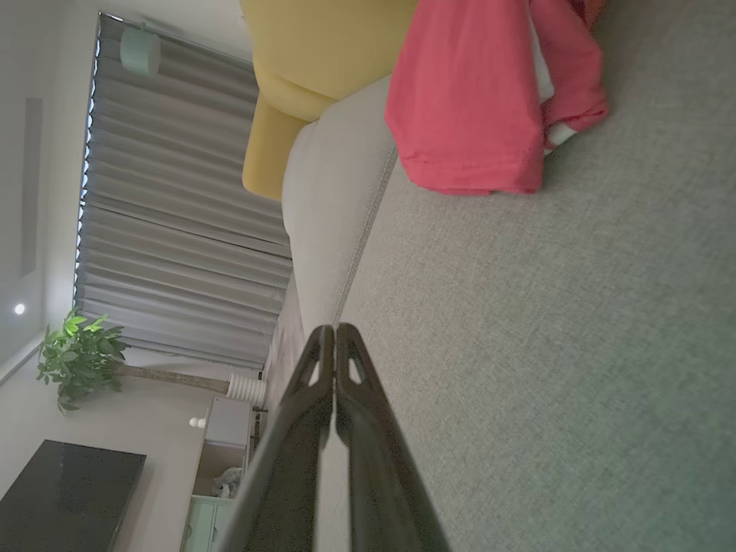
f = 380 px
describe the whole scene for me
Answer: it's a living room seen sideways, with a gripper reaching over a grey fabric sofa. a pinkish-red piece of clothing lies on the seat near something yellow and padded. long grey curtains, a leafy potted plant and a dark wall-mounted screen are in the background.
Who's farther from the camera here, the garment located at (468, 100) or the plant located at (78, 356)?
Answer: the plant
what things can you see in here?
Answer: sofa, cushions, folded clothing, curtains, plant, tv, cabinet, gripper
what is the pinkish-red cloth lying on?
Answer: the grey sofa seat
